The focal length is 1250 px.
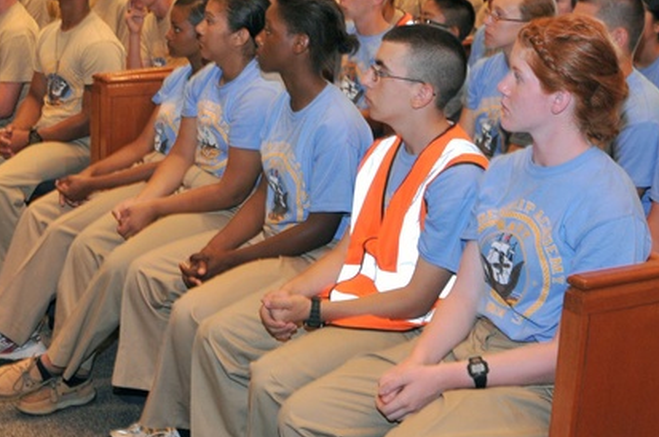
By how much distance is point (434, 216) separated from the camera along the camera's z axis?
287 cm

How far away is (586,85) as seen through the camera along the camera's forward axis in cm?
260

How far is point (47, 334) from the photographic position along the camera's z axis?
4224 millimetres

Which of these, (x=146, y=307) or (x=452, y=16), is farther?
(x=452, y=16)

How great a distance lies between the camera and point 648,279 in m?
2.47

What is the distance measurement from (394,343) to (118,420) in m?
1.11

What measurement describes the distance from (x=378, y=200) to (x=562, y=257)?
0.61 m

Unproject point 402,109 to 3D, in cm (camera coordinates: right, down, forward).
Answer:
(17, -26, 300)

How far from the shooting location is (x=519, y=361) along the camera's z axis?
104 inches

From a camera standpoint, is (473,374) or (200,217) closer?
(473,374)

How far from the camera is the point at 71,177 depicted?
4160 millimetres

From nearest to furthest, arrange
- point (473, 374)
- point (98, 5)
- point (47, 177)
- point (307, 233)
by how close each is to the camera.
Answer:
1. point (473, 374)
2. point (307, 233)
3. point (47, 177)
4. point (98, 5)

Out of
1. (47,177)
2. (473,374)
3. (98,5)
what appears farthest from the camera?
(98,5)

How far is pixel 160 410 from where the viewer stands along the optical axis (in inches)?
134

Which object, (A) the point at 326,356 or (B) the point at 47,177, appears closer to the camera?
(A) the point at 326,356

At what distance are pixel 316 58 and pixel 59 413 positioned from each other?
1.32 m

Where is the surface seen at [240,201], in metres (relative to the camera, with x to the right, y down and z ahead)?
(-0.27, -0.05, 3.78)

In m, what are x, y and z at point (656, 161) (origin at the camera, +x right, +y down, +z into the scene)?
(0.89, -0.16, 3.54)

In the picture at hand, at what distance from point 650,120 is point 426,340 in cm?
132

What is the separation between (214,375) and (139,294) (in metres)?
0.48

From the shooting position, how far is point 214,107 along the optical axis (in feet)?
12.8

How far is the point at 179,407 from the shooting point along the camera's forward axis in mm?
3391

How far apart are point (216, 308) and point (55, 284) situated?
0.92 m
